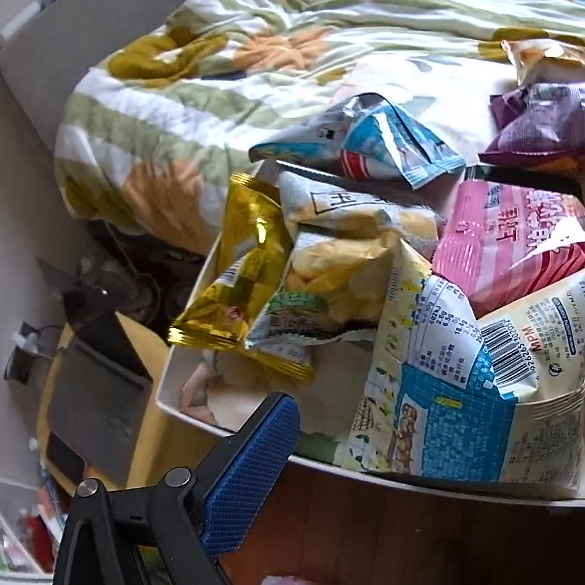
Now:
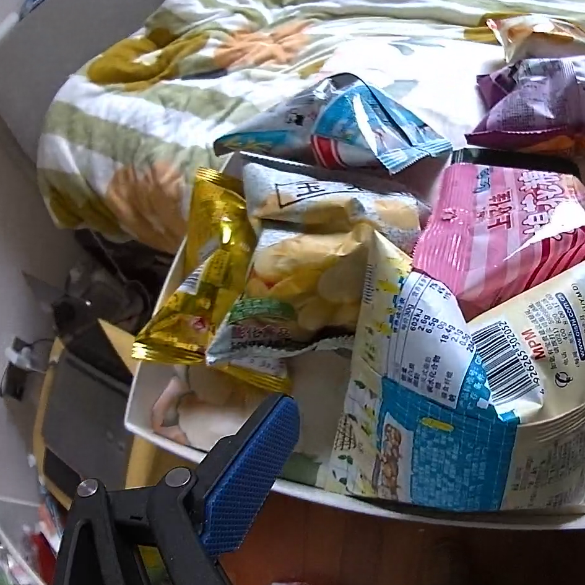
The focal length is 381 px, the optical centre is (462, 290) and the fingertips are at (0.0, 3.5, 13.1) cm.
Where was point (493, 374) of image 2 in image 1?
[497, 362]
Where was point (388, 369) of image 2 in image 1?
[408, 356]
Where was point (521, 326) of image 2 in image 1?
[522, 324]
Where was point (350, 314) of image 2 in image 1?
[374, 310]
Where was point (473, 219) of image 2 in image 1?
[484, 232]
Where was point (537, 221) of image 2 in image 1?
[539, 236]
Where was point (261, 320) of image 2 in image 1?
[297, 312]
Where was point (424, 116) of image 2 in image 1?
[441, 133]
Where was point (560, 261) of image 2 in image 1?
[558, 271]
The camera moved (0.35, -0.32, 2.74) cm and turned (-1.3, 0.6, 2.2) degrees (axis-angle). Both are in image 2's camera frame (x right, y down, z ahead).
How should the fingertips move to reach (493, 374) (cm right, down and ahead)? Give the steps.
In image 1: (497, 362)
Lens distortion: small
With the camera's turn undone = (497, 362) rotated by (1.3, -0.6, -2.2) degrees = (495, 352)
Parallax in y = 352 − 374 = -22 px
Pixels from centre = 352 − 290 = 62 px
Depth = (focal length × move down − pixels from centre × move ahead) ÷ parallax = (381 × (-0.32) − 62 × 2.74) ÷ (-22) = (-121.92 − 169.88) ÷ (-22) = -291.8 ÷ (-22) = 13.3 cm
Right of the camera = (x − centre x) × depth ÷ focal length = (493 − 462) × 13.3 ÷ 381 = 1.1 cm
Down from the camera = (y − centre y) × depth ÷ focal length = (374 − 290) × 13.3 ÷ 381 = 2.9 cm
Offset = (right, down, depth) − fingertips = (1.1, 2.9, 13.3) − (0.0, 3.5, 13.1) = (1.1, -0.6, 0.2) cm
Between the fingers? yes
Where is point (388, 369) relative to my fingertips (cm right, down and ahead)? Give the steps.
In image 1: (408, 356)
Lens distortion: small
With the camera's turn undone = (408, 356) rotated by (1.3, -0.6, -2.2) degrees = (407, 349)
Parallax in y = 349 − 369 = -20 px
Pixels from centre = 349 − 290 = 59 px
Depth = (focal length × move down − pixels from centre × move ahead) ÷ parallax = (381 × (-0.32) − 59 × 2.74) ÷ (-20) = (-121.92 − 161.66) ÷ (-20) = -283.58 ÷ (-20) = 14.2 cm
Right of the camera = (x − centre x) × depth ÷ focal length = (388 − 462) × 14.2 ÷ 381 = -2.8 cm
Down from the camera = (y − centre y) × depth ÷ focal length = (369 − 290) × 14.2 ÷ 381 = 2.9 cm
Offset = (right, down, depth) − fingertips = (-2.8, 2.9, 14.2) − (0.0, 3.5, 13.1) = (-2.8, -0.6, 1.1) cm
Between the fingers? maybe
